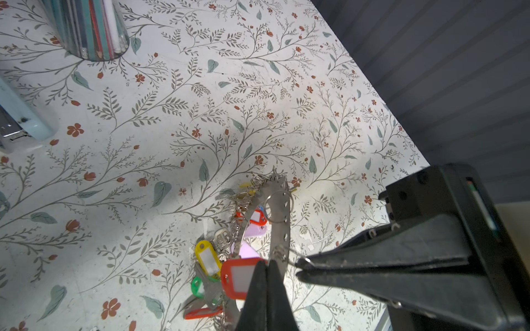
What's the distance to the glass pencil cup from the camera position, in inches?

9.4

